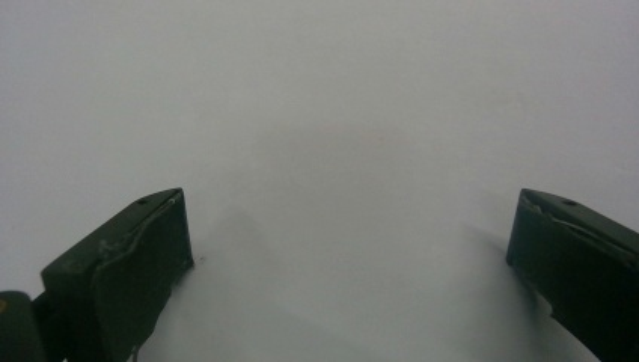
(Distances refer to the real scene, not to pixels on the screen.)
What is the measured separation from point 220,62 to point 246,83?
0.02 metres

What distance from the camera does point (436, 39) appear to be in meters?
0.17

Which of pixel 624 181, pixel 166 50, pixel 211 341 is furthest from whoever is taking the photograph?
pixel 166 50

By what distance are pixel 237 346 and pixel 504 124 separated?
0.406 feet

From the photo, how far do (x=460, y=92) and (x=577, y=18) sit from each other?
0.10m

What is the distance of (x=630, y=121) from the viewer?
130 mm

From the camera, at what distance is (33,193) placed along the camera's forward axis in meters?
0.11

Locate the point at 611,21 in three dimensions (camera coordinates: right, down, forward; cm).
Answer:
(15.6, -8.5, 17.4)

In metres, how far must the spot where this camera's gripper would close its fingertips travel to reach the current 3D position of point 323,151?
0.02

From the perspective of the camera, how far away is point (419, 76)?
0.487 ft

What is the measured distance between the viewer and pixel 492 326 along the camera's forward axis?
86 millimetres

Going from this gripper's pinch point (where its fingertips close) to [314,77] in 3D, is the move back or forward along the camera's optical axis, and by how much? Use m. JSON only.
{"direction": "forward", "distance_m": 0.036}

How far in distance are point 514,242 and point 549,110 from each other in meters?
0.08

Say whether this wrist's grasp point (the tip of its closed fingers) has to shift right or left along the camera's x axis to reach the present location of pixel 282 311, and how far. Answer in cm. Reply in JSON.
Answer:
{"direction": "left", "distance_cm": 1.9}

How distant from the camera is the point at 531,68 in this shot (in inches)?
5.93

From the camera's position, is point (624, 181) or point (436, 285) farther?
point (624, 181)

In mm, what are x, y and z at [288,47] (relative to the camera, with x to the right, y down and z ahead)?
(-15, -66, 163)

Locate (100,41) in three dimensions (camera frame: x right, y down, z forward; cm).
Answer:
(-11.2, -7.1, 16.6)

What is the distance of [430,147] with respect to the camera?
0.12 m

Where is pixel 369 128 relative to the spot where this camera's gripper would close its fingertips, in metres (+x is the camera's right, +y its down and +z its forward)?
(0.011, -0.027, 0.016)

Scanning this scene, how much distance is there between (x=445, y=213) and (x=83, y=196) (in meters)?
0.12

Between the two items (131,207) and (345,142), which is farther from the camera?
(345,142)

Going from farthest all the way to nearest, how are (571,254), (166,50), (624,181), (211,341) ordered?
(166,50)
(624,181)
(211,341)
(571,254)

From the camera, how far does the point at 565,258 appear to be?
6.4 cm

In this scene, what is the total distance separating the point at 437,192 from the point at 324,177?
0.127ft

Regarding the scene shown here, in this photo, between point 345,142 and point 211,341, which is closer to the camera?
point 211,341

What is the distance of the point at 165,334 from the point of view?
86mm
